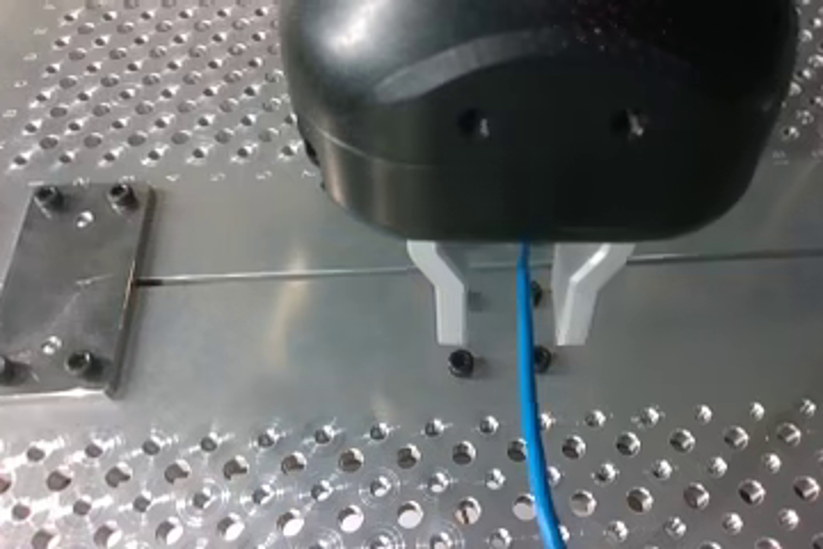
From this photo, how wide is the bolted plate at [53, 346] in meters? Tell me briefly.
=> Roughly 0.051 meters.
